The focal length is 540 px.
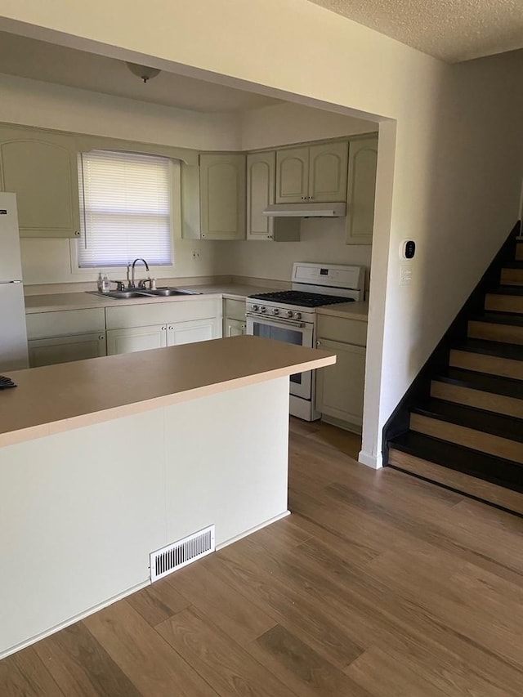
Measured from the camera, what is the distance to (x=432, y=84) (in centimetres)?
320

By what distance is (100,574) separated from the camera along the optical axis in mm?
2170

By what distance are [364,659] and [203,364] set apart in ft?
4.24

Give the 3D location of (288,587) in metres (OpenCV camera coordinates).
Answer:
(0.12, 1.03, 2.31)

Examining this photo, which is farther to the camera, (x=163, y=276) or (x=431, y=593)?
(x=163, y=276)

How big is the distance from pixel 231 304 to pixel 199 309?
29 centimetres

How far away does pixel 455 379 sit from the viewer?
3.66 m

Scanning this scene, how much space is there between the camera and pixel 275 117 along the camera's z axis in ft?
15.0

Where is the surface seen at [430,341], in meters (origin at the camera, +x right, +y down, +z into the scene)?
(1.16, -0.05, 3.70)

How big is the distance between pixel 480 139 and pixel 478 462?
2.16 m

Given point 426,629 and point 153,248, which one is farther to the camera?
point 153,248

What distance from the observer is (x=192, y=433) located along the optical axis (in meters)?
2.40

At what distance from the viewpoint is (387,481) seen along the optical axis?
3328 millimetres

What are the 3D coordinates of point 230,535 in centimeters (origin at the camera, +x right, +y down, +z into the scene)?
(-15, 92, 264)

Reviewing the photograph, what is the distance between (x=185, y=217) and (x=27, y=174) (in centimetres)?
155

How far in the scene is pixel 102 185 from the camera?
4570 mm

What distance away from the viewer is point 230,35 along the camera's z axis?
6.96 feet

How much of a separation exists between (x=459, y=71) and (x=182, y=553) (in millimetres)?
3247

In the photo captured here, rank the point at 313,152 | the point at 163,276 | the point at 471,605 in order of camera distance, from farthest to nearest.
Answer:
1. the point at 163,276
2. the point at 313,152
3. the point at 471,605

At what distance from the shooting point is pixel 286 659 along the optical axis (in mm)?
1921

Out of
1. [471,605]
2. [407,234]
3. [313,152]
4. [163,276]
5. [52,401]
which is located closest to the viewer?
[52,401]

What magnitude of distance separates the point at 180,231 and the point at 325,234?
4.65 ft

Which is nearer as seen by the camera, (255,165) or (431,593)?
(431,593)
